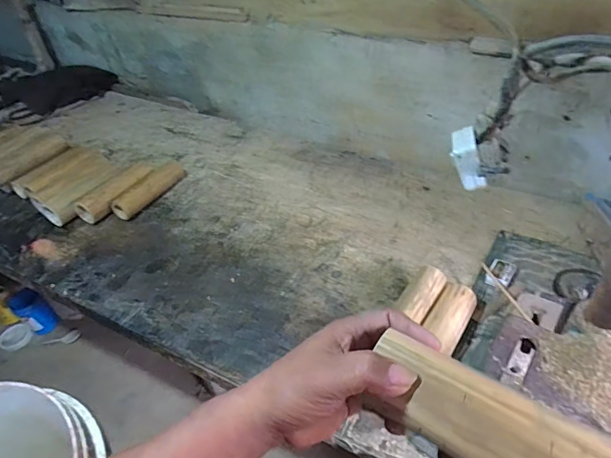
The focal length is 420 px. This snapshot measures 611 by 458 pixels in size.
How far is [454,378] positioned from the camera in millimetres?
277

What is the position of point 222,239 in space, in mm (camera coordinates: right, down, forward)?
(-166, 21, 862)

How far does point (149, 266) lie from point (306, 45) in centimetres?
62.2

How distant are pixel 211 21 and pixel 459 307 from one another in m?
0.926

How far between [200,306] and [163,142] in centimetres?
61.7

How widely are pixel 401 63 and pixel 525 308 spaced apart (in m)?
0.585

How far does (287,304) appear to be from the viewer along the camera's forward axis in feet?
2.391

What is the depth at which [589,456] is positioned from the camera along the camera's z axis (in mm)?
240

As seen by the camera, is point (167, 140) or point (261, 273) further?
point (167, 140)

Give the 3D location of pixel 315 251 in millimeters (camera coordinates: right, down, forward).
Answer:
(21, 43, 818)

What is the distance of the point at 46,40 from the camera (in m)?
1.457

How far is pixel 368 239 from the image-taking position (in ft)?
2.755

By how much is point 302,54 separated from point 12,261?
757mm

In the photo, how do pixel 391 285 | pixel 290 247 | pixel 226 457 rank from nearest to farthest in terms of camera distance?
1. pixel 226 457
2. pixel 391 285
3. pixel 290 247

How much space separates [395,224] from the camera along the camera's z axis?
0.867 metres

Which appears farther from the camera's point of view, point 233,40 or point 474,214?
point 233,40

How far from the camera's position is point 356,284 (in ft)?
2.461

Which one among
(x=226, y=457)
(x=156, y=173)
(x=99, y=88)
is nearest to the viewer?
(x=226, y=457)

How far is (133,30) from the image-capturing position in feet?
4.213

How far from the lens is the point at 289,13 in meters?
1.059

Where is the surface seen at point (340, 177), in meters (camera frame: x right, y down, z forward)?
(0.086, -0.125, 1.012)

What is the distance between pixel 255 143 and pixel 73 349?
35.28 inches

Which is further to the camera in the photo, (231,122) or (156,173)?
(231,122)
